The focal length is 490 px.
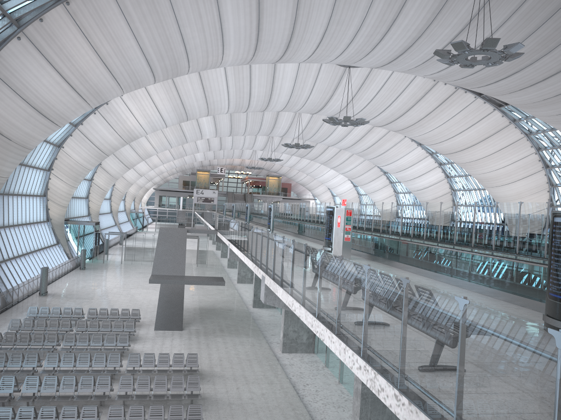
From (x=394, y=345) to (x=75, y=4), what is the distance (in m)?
22.5

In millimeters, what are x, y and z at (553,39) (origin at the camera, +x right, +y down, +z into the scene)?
(15765, -9883, 28045)

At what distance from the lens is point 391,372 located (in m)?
4.75

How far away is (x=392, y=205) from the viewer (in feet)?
65.2

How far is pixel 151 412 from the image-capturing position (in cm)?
1354

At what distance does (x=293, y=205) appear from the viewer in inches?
1494

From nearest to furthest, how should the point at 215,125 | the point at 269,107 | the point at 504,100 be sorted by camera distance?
the point at 504,100
the point at 269,107
the point at 215,125

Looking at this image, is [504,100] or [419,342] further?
[504,100]

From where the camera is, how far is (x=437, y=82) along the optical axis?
43470mm

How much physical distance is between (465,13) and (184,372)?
23422 mm

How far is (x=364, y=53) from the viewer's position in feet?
102

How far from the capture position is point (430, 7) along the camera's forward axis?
86.4ft

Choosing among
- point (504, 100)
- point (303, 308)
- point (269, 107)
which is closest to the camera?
point (303, 308)

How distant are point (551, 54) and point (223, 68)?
24.1m

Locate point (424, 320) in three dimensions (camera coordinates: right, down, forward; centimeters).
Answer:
(124, 95, 417)

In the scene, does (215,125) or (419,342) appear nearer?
(419,342)

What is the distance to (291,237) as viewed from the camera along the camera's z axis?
2845 centimetres

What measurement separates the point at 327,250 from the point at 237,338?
8.34 metres

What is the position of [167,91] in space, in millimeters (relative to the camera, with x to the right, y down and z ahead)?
(-9625, -10091, 41336)

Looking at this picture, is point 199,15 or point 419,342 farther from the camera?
point 199,15

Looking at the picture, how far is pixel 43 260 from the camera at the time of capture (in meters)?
38.3

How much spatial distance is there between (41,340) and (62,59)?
1334 centimetres

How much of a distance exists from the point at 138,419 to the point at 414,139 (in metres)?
47.3
